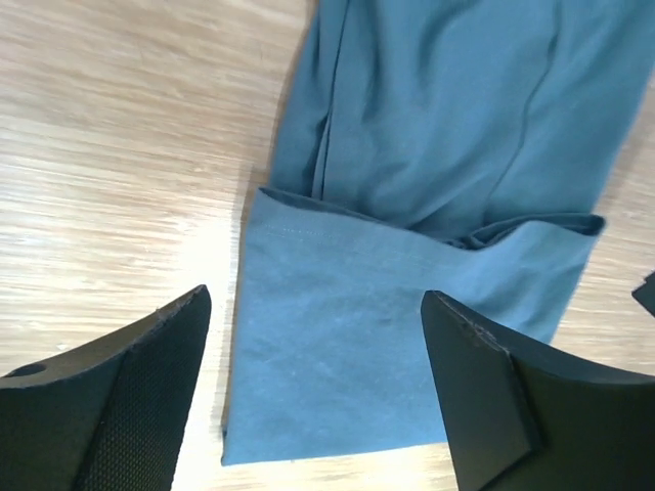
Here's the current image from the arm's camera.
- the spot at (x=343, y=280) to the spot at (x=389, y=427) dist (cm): 13.0
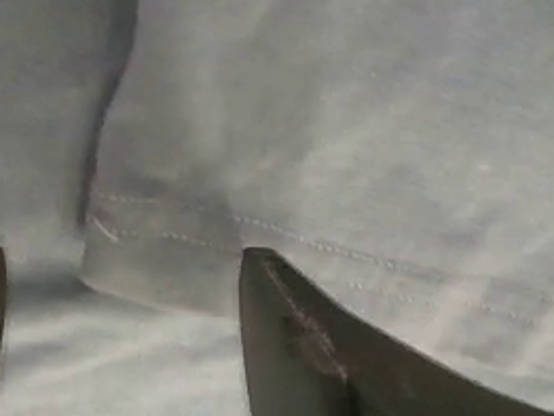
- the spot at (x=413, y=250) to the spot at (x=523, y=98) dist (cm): 3.9
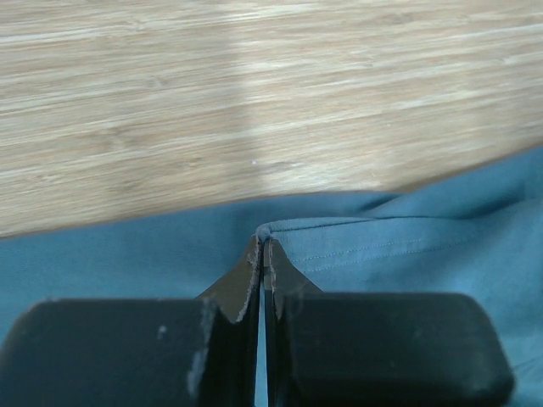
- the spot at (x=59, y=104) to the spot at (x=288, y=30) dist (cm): 12.6
